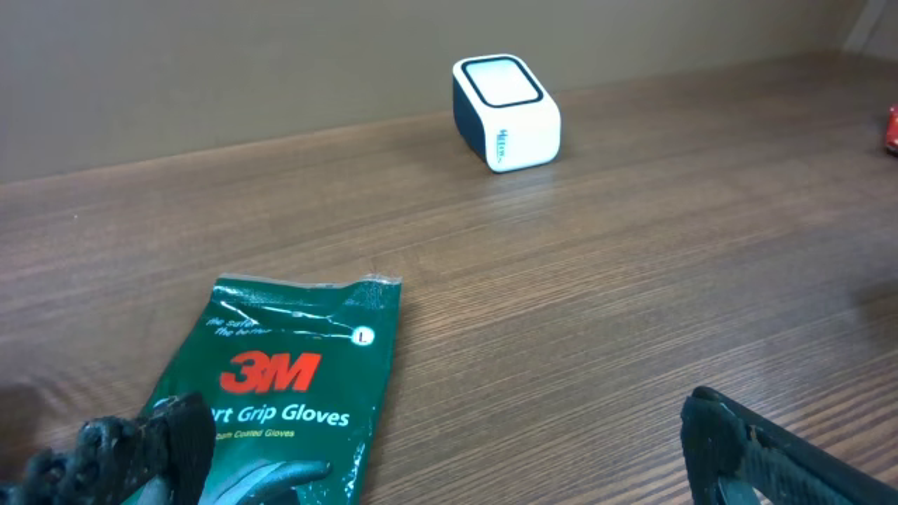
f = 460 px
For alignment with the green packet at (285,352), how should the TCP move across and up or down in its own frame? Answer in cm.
Left: 10.2 centimetres, then down: 10.6 centimetres.
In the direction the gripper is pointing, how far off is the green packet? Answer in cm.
15.3 centimetres.
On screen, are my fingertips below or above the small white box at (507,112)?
Below.
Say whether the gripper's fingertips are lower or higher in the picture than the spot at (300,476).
Higher.
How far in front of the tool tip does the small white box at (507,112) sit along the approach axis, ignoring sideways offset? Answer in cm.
40.7 centimetres.
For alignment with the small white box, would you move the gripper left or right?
Right.
